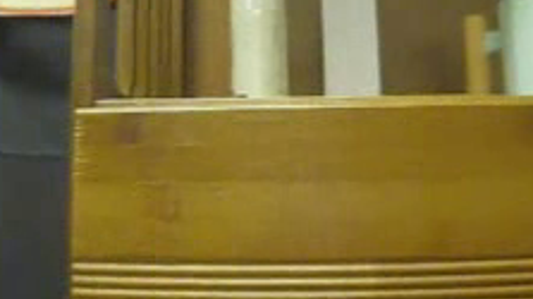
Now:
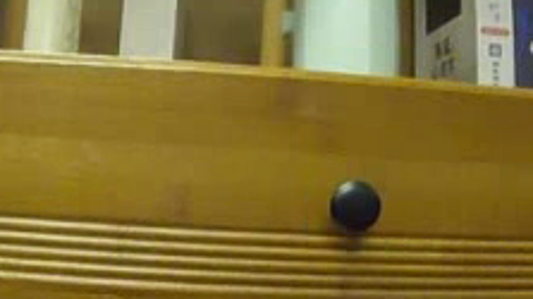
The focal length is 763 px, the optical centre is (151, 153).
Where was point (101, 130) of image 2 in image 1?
[353, 171]
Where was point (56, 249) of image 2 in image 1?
[320, 293]
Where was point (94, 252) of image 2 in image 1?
[358, 292]
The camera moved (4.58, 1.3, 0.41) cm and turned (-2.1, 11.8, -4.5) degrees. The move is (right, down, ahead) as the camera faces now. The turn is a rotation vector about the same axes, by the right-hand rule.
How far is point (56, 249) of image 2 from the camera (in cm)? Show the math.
Match in image 1: (320, 293)
Lens distortion: too large to triangulate
Depth by eye ≈ 35.0 cm
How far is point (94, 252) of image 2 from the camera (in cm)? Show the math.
Match in image 1: (358, 292)
Lens distortion: too large to triangulate
Depth by eye ≈ 35.0 cm
